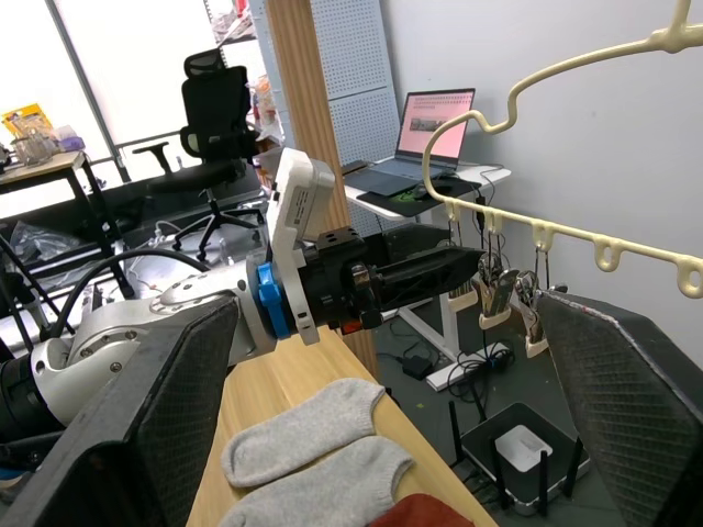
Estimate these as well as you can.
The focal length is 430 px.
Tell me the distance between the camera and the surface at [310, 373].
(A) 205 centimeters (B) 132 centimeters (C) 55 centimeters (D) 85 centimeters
(C) 55 centimeters
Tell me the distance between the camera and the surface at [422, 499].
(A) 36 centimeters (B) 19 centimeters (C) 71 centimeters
(A) 36 centimeters
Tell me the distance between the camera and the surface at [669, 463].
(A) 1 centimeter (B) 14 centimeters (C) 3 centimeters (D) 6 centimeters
(D) 6 centimeters
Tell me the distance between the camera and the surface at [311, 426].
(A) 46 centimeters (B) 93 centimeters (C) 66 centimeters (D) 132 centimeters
(A) 46 centimeters
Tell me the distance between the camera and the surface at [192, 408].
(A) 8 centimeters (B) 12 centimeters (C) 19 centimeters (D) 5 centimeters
(A) 8 centimeters
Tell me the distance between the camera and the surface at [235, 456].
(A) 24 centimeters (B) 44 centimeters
(B) 44 centimeters
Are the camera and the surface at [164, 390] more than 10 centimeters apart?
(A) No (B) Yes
(A) No
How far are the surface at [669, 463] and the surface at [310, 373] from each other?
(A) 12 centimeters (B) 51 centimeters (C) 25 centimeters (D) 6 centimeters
(B) 51 centimeters
